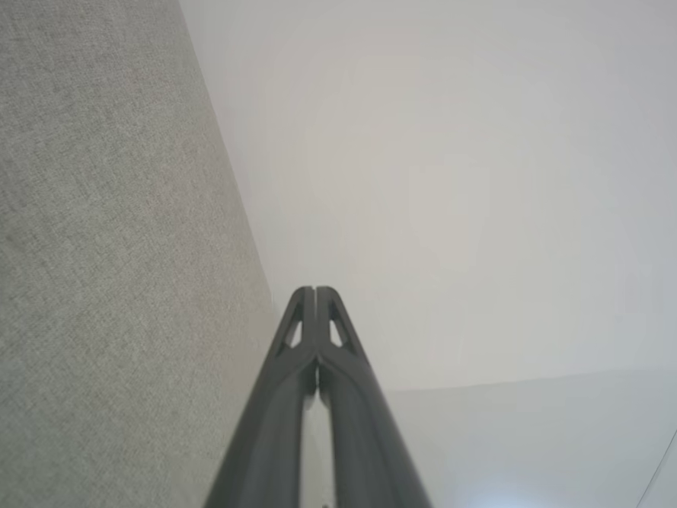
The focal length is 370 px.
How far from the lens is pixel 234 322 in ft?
1.118

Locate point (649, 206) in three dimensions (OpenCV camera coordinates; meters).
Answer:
(0.415, -0.063, 0.503)

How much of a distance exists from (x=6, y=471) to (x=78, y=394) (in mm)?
39

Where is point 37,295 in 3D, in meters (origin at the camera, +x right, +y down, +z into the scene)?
(-0.131, 0.018, 0.156)

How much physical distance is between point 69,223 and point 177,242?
9.0cm

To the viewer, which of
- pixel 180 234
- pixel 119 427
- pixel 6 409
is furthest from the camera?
pixel 180 234

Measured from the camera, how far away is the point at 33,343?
0.502 ft

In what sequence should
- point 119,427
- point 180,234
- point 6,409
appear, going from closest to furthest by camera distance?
point 6,409
point 119,427
point 180,234

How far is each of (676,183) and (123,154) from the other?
0.625 meters

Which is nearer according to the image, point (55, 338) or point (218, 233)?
point (55, 338)

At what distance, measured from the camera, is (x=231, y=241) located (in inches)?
14.41

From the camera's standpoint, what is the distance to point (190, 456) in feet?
0.831

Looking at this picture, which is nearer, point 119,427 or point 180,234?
point 119,427

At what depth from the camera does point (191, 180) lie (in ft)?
0.981

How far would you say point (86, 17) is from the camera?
0.198 metres

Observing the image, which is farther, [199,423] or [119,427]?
[199,423]

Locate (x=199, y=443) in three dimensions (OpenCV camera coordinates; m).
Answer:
(-0.099, 0.135, 0.267)

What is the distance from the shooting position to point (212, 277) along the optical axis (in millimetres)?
311

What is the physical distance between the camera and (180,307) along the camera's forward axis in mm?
259

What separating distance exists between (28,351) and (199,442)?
153mm

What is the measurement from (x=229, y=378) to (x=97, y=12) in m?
0.279

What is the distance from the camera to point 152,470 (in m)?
0.218

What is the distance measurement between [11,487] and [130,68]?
23.7 centimetres
